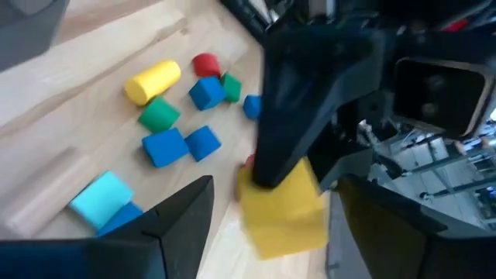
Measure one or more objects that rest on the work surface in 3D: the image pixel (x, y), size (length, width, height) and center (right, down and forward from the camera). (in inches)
1. yellow cylinder: [142, 87]; [2.4, 1.1, 1.1]; [-4.1, -2.4, 10.9] in
2. green cube: [159, 116]; [1.2, 1.1, 0.8]; [-3.7, -0.9, 10.4] in
3. blue cube: [208, 92]; [1.3, 1.2, 1.2]; [-2.0, -2.2, 12.7] in

